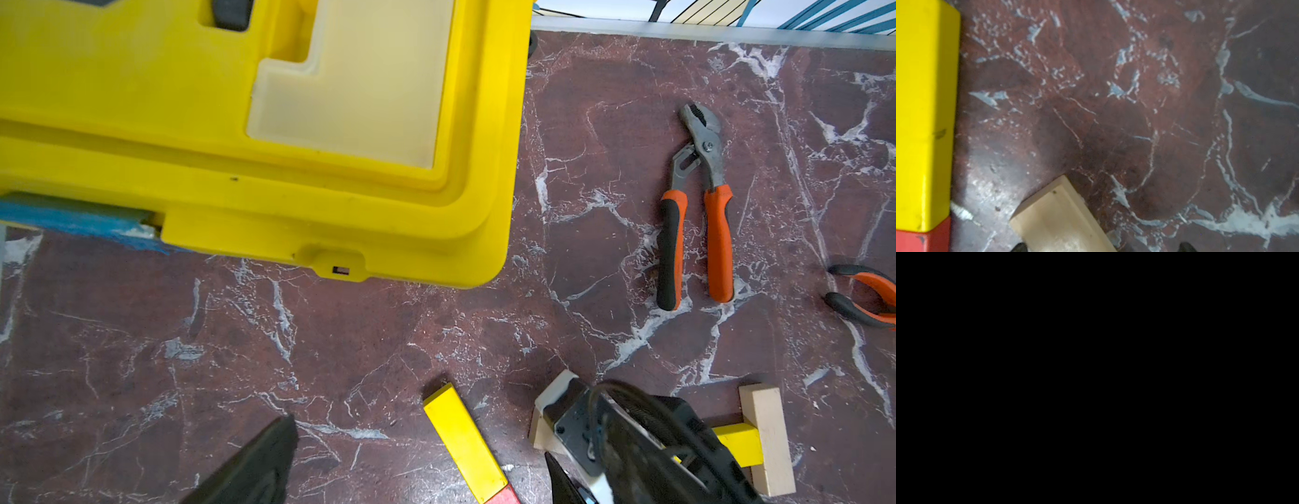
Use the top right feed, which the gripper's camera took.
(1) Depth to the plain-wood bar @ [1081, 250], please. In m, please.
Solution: Roughly 0.091 meters.
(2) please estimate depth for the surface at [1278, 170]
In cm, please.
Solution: Looks like 10.8 centimeters.
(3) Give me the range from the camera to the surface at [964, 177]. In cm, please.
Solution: Around 9.9 centimeters.
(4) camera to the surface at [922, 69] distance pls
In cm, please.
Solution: 7.9 centimeters from the camera.
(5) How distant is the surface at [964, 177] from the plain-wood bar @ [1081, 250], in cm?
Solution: Looks like 6.7 centimeters.
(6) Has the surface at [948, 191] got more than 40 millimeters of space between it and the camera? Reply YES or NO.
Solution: YES
